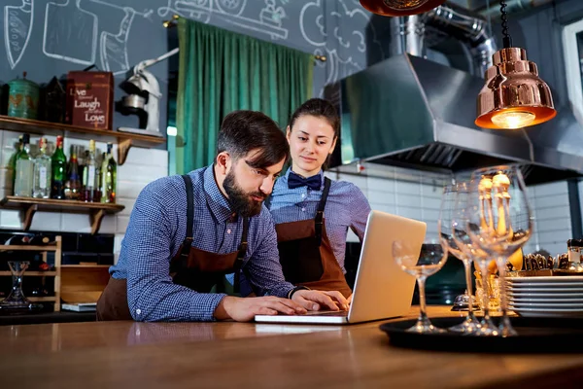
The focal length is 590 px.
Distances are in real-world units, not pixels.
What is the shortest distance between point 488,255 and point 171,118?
295cm

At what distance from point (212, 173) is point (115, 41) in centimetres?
194

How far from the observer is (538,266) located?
69.4 inches

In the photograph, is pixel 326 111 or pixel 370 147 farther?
pixel 370 147

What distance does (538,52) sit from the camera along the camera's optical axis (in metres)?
5.32

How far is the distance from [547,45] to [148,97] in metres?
3.69

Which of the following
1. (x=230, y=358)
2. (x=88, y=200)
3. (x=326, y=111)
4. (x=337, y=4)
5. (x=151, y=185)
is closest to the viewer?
(x=230, y=358)

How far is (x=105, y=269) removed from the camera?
3.19m

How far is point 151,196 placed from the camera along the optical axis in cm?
170

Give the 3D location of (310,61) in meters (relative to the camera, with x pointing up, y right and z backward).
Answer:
(0.94, 0.13, -4.18)

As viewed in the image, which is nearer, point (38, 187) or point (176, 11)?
point (38, 187)

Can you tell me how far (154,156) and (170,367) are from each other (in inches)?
114

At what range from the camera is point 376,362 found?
2.37 ft

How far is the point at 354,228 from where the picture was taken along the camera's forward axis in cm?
268

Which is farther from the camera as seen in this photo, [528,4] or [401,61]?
[528,4]

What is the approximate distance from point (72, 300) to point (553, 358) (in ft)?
8.74

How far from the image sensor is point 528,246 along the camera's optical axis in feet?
17.0

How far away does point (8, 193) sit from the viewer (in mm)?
3012

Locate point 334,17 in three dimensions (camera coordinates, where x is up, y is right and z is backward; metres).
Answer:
(1.38, 0.34, -4.64)

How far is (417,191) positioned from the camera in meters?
4.79

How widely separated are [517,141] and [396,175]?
950 millimetres

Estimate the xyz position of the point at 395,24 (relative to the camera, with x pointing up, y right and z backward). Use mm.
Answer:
(1238, 763, -4320)

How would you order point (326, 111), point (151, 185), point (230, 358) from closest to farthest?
point (230, 358) → point (151, 185) → point (326, 111)
